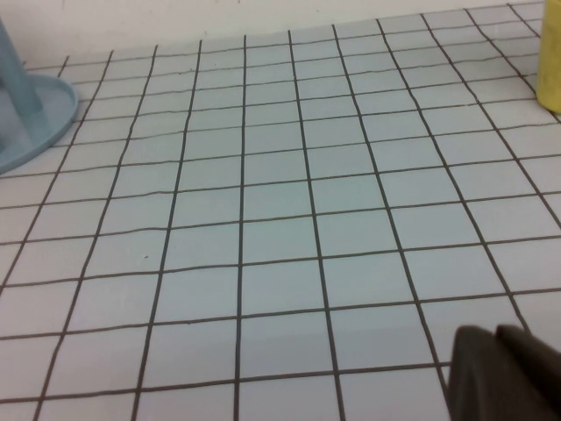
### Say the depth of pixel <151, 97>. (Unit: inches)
19

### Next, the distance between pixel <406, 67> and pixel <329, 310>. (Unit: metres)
0.28

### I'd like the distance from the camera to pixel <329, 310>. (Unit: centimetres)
28

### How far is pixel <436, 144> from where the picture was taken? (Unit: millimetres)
385

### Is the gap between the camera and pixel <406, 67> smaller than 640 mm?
Yes.

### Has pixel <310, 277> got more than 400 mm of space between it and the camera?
No.

